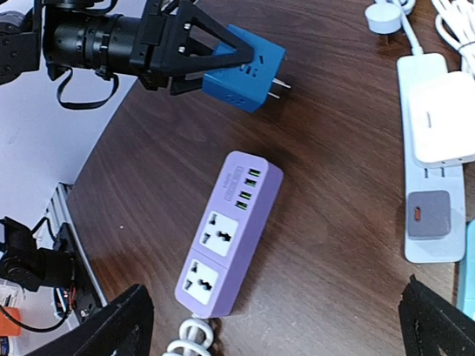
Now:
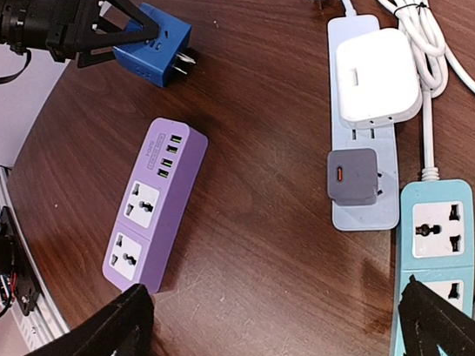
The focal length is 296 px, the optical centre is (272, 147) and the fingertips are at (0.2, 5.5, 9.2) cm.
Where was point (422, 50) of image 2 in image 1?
out of view
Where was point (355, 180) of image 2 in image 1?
[431, 219]
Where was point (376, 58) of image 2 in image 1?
[448, 102]
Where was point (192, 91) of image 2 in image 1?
[265, 124]
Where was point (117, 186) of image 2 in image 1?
[187, 213]
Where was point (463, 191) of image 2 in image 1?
out of view
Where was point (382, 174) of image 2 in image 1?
[451, 211]
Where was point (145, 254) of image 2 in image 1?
[222, 281]
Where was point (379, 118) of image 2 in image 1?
[451, 160]
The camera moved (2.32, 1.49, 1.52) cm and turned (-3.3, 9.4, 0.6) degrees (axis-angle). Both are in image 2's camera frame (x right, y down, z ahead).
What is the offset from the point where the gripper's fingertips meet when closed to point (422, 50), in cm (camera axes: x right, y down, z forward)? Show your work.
In image 1: out of view, so can't triangulate
Estimated depth ≈ 19.1 cm
Right of the camera ≈ 11.1 cm
Down from the camera ≈ -7.2 cm
Offset = (right, down, depth) - fingertips = (11.1, -7.2, 19.1) - (0.2, 5.5, 9.2) = (10.9, -12.7, 9.9) cm
Between the fingers? no
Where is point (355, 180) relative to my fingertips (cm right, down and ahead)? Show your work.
In image 1: (431, 219)
Lens distortion: too large to triangulate
Estimated depth ≈ 15.5 cm
Right of the camera ≈ 4.5 cm
Down from the camera ≈ 1.7 cm
Offset = (right, down, depth) - fingertips = (4.5, 1.7, 15.5) - (0.2, 5.5, 9.2) = (4.3, -3.8, 6.3) cm
Between the fingers? no
